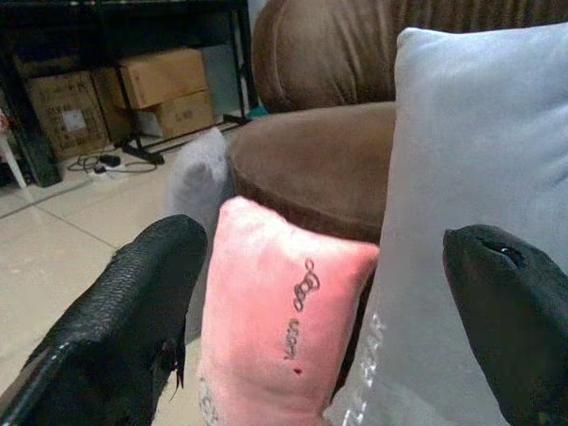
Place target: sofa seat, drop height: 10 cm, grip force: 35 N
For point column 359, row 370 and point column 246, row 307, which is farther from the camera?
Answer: I'd go with point column 246, row 307.
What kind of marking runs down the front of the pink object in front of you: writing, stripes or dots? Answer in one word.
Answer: Writing
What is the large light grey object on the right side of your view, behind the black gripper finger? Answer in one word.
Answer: Pillow
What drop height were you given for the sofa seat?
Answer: The drop height is 10 cm.
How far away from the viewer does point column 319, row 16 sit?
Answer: Somewhere near 84.7 centimeters.
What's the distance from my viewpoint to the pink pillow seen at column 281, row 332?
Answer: It's about 47.0 centimeters away.
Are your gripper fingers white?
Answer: No, they are black.
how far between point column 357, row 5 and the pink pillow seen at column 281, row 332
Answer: Estimated: 75.4 centimeters.
